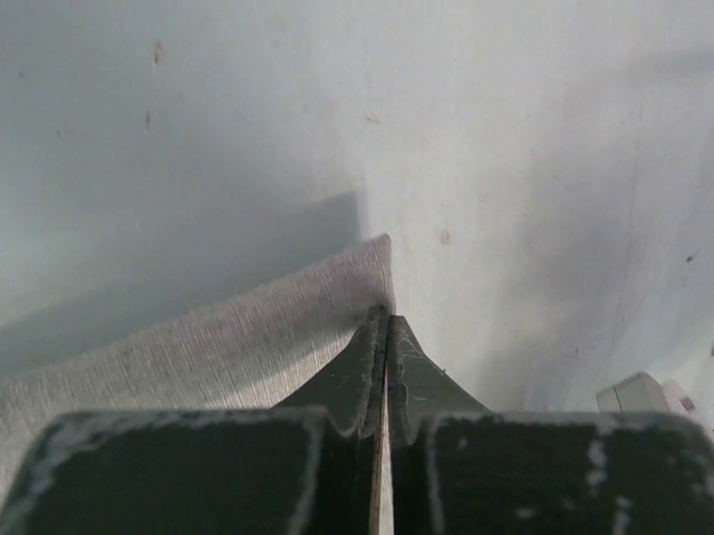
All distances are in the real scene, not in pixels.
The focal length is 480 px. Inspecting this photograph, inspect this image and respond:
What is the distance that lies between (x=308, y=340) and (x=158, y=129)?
73 mm

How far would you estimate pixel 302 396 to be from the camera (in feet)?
0.275

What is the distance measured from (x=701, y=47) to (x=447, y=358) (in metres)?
0.178

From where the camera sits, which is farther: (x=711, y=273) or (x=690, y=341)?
(x=690, y=341)

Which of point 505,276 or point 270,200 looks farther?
point 505,276

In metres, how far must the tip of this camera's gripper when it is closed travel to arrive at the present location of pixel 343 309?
0.016

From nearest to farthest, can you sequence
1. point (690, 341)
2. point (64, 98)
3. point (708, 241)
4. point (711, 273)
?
point (64, 98) < point (708, 241) < point (711, 273) < point (690, 341)

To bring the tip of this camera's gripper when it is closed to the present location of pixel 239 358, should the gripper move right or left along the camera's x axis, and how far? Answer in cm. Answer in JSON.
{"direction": "left", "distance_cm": 4.4}

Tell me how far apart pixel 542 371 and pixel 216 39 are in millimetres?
212

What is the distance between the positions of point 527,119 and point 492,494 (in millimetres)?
162

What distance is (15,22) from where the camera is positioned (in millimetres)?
96

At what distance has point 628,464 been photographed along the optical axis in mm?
30

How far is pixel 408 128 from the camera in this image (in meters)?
0.146

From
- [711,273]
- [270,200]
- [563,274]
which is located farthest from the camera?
[711,273]

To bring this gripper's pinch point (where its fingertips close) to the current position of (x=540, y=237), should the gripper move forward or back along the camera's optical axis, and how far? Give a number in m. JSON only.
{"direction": "forward", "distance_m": 0.049}

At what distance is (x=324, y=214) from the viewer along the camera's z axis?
14.4 cm

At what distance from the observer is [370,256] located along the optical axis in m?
0.155

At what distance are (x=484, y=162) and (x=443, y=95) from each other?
0.031 meters

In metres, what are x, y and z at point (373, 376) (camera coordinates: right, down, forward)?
(0.003, 0.021, 0.094)

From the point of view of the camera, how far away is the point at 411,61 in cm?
13.7

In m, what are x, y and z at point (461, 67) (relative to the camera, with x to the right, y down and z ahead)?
(0.032, -0.062, 0.146)

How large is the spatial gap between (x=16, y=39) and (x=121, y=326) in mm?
67

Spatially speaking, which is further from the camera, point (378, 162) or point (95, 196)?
point (378, 162)

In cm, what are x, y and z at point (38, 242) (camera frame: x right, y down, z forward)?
(-7.1, -0.6, 11.2)

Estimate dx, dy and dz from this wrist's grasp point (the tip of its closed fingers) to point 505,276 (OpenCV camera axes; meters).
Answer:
(0.053, -0.014, 0.049)

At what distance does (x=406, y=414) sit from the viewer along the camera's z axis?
7.3 cm

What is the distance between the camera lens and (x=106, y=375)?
12.6 cm
